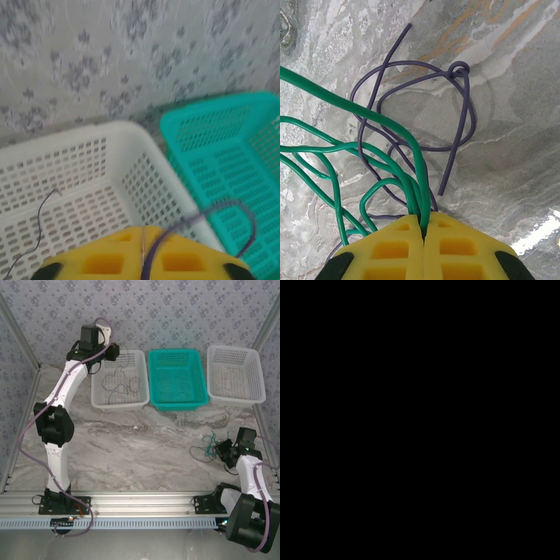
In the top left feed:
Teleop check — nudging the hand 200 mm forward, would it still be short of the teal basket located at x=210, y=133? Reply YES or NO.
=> YES
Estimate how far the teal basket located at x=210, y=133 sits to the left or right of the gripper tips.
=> right by 123 mm
